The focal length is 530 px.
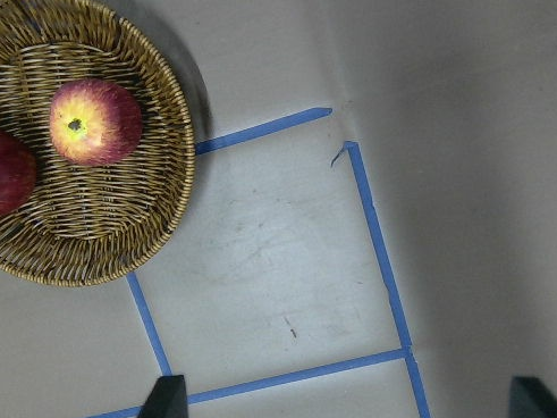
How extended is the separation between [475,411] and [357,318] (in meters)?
0.146

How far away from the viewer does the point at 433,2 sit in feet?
1.377

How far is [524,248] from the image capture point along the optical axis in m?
0.454

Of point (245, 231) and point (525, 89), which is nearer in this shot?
point (525, 89)

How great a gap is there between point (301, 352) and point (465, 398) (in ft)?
0.531

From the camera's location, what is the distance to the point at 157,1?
45.0 cm

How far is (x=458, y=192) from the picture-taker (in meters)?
0.452

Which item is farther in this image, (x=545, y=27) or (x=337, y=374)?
(x=337, y=374)

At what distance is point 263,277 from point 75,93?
0.223m

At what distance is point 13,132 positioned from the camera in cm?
49.4

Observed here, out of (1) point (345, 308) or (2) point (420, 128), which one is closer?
(2) point (420, 128)

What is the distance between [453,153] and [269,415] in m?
0.309

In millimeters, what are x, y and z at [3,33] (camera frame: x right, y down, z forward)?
(-233, -149, 460)

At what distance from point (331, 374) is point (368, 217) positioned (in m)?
0.160

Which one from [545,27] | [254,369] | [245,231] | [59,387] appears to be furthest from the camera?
[59,387]

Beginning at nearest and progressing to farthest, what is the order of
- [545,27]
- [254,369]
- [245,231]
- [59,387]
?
1. [545,27]
2. [245,231]
3. [254,369]
4. [59,387]

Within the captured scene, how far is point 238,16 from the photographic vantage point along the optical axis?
443 millimetres

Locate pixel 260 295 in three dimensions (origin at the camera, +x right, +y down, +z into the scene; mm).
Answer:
(-17, 82, 499)

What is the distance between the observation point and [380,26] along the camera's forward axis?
0.430 metres

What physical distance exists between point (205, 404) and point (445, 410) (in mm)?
236

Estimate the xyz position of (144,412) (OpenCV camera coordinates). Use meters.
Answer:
(-0.031, 0.047, 0.122)

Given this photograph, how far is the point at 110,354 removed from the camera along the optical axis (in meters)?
0.536

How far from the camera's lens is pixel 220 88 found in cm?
46.0
